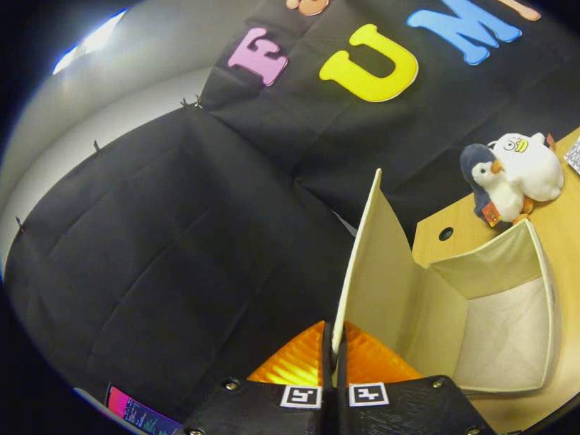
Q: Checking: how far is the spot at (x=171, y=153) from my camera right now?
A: It's 913 mm away.
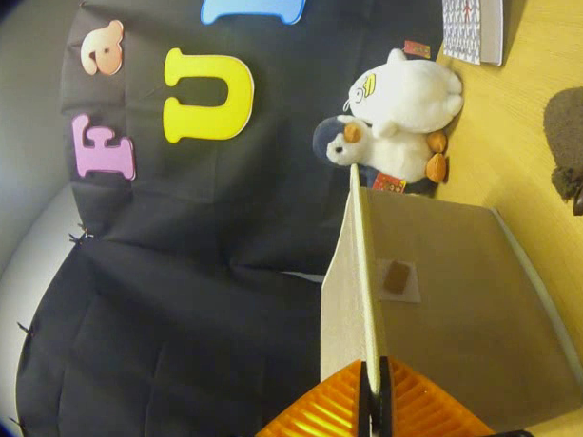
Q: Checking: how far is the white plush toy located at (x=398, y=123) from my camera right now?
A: It's 449 mm away.
